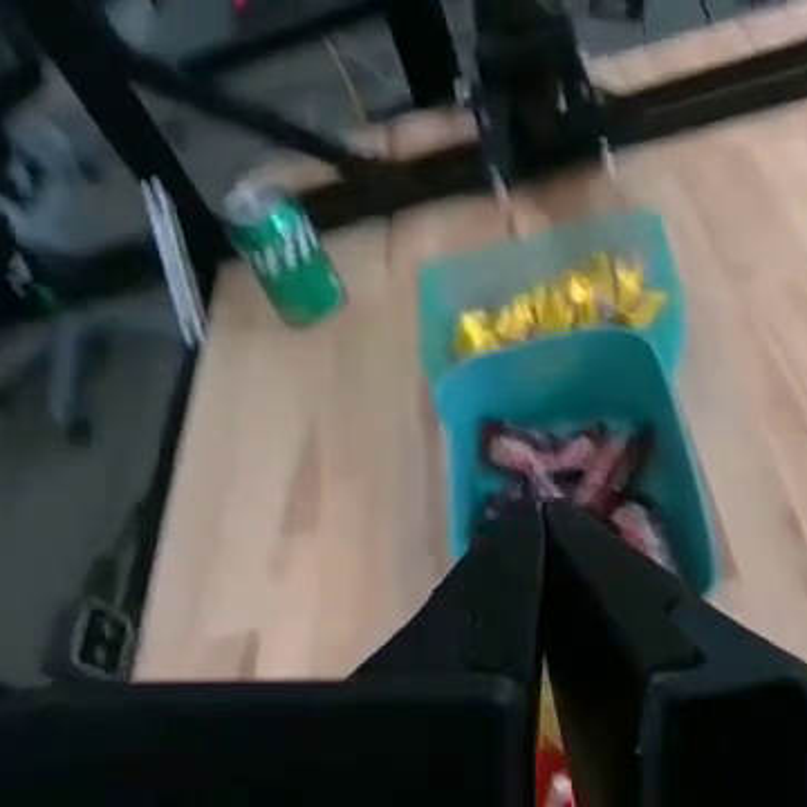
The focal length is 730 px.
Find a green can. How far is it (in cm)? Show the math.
Position in the image: (267, 223)
Opposite edges: (240, 182), (325, 317)
Apparent size = √((325 − 240)² + (317 − 182)²) = 160 px
Real size ≈ 13.3 cm
Depth = focal length × real size ÷ apparent size = 730 × 13.3 ÷ 160 = 60.7 cm
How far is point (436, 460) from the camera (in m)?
0.537
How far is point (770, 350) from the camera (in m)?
0.520
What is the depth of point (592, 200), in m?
0.676
